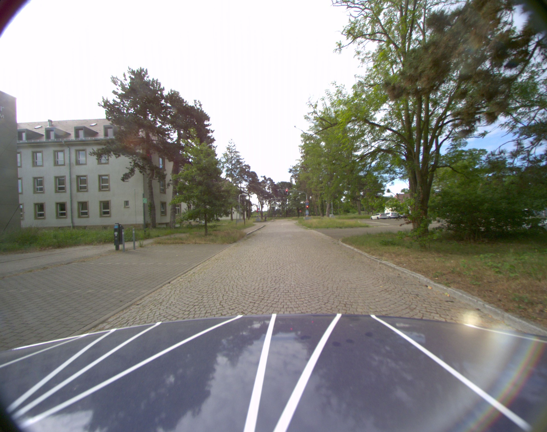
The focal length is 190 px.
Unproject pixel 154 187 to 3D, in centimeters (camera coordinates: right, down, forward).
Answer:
(-1700, -434, 2726)

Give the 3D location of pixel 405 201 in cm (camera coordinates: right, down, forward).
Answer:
(469, -60, 688)

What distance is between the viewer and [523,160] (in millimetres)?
6188

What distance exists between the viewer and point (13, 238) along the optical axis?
10.2m

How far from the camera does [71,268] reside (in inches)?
275

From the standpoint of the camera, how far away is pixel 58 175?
25434mm

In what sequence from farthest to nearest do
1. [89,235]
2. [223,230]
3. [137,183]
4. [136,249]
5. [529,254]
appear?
[137,183] → [223,230] → [89,235] → [136,249] → [529,254]

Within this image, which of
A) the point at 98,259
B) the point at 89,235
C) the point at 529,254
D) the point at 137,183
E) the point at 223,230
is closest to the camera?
the point at 529,254

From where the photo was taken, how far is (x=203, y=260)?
8.19 metres

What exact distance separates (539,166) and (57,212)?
42.1 metres

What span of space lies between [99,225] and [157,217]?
665 centimetres

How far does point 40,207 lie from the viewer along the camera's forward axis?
26.2m

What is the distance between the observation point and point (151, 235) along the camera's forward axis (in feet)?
51.4

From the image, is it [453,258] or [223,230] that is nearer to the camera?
[453,258]

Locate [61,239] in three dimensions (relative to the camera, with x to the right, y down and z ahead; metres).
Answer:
(-12.57, 1.23, 11.32)

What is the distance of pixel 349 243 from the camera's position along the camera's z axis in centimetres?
1009

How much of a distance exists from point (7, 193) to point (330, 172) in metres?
20.9

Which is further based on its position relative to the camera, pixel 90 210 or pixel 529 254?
pixel 90 210

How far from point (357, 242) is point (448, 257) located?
12.5ft

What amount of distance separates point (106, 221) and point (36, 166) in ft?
39.2

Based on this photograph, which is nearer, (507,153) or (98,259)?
(507,153)

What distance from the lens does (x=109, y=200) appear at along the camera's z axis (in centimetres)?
2515

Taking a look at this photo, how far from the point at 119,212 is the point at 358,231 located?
2910 centimetres
